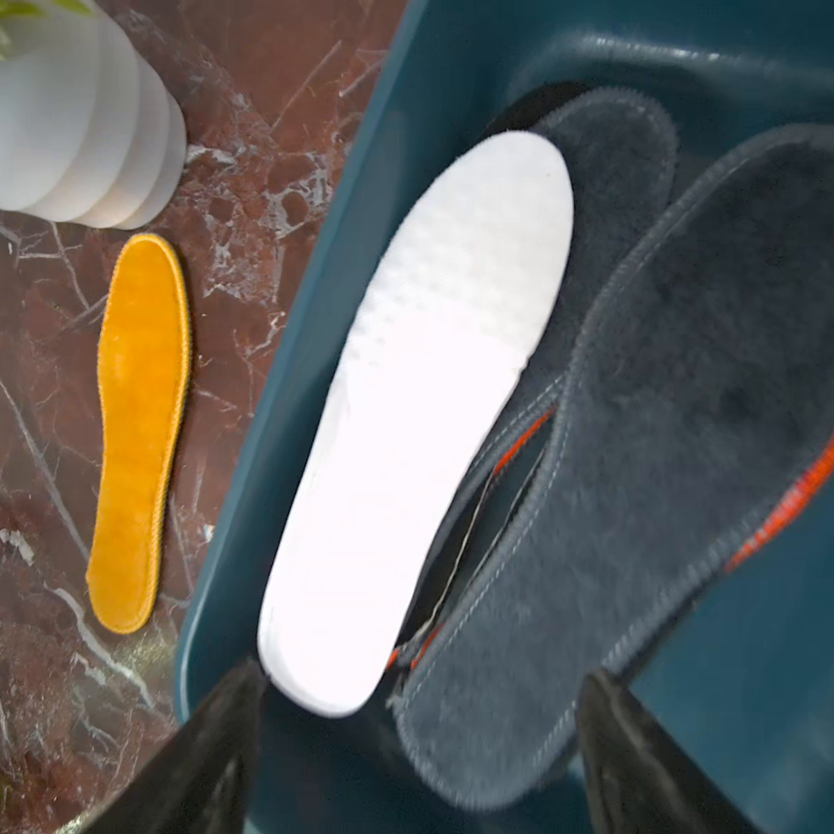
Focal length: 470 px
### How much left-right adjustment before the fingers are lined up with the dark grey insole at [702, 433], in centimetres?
Looks like 9.3 cm right.

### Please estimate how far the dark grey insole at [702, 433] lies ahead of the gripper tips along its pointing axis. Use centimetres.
7.3 cm in the pointing direction.

